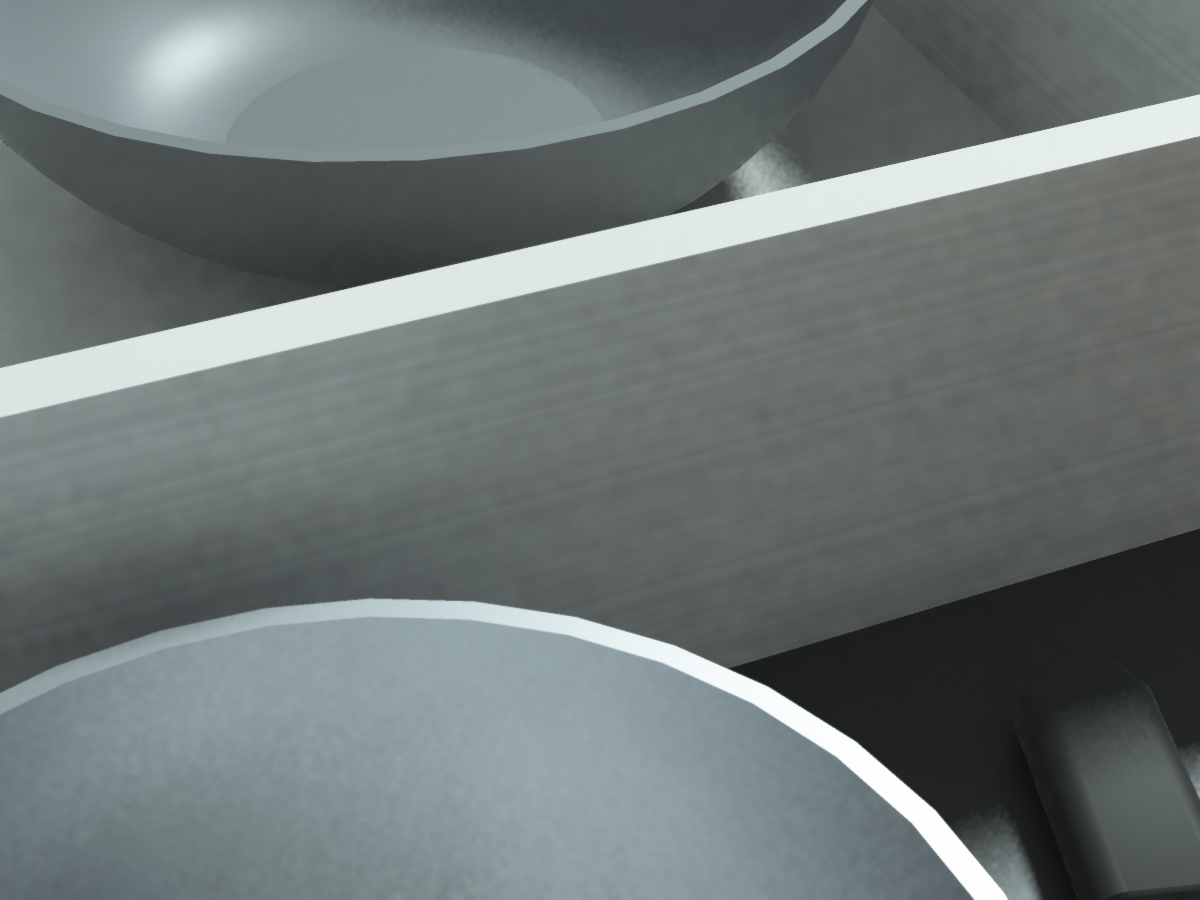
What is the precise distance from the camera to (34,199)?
40.0 centimetres

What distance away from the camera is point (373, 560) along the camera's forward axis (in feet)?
0.884

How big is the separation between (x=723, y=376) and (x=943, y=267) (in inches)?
1.28

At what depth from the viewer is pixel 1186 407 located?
31.3 centimetres

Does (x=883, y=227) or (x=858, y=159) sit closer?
(x=883, y=227)

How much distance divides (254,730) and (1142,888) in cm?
11.2

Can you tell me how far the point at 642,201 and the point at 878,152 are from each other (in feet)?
0.298

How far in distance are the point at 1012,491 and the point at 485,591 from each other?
0.268ft

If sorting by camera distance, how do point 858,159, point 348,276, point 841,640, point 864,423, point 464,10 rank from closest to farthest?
point 864,423, point 841,640, point 348,276, point 858,159, point 464,10

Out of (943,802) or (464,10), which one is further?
(464,10)

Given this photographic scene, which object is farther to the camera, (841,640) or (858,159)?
(858,159)

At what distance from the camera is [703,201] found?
39.9 centimetres

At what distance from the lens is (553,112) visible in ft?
1.366

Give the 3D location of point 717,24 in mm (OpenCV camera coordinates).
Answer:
(23, -84, 417)

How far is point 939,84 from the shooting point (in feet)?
1.417

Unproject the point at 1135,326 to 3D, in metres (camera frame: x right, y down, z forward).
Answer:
(0.075, -0.017, 0.298)

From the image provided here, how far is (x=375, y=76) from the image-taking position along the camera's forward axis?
427 millimetres

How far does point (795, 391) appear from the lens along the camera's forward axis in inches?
11.01

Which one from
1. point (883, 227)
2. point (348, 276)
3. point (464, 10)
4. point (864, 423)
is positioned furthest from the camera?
point (464, 10)

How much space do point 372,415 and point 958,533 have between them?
9.9 cm

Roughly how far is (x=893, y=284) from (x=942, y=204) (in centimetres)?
1.2

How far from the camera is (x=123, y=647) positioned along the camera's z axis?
9.47 inches

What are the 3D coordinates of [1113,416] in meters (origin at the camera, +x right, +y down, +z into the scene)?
(0.075, -0.005, 0.308)
